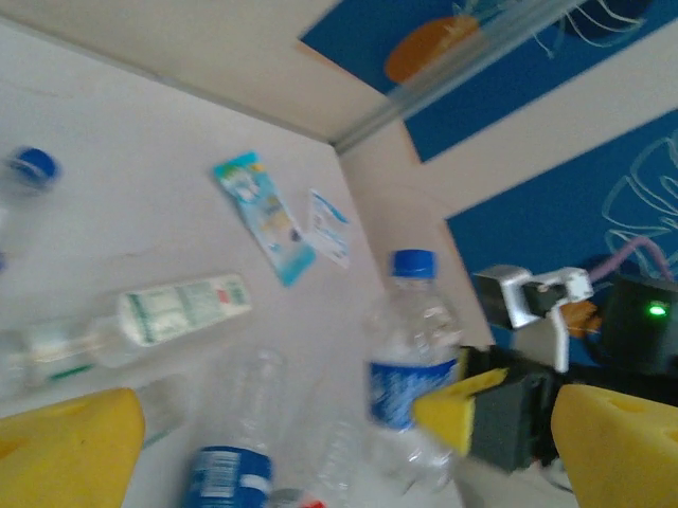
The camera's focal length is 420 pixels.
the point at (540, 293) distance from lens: 0.272 metres
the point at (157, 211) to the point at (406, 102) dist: 0.515 metres
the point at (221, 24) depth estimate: 0.496 metres
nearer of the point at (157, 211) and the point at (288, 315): The point at (157, 211)
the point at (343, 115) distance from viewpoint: 0.776 metres
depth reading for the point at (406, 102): 0.764 metres
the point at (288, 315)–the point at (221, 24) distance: 0.361 metres
